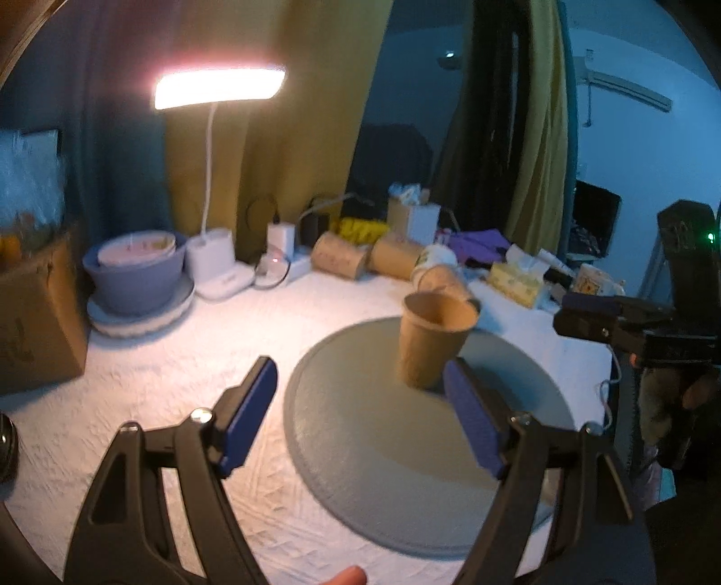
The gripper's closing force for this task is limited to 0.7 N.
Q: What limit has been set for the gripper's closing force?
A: The gripper's closing force is limited to 0.7 N.
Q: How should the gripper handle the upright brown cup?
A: Grip its sides gently to avoid crushing it.
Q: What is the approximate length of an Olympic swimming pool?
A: 50 metres
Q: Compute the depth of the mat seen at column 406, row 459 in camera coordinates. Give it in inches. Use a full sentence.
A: The scene depth at the mat seen at column 406, row 459 is 7.3 in.
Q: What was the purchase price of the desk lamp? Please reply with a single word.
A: Unknown
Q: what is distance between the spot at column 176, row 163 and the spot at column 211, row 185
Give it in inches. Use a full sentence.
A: As the crow flies, the spot at column 176, row 163 to the spot at column 211, row 185 is 2.7 in.
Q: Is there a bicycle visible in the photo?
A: No, there is no bicycle visible in the photo.
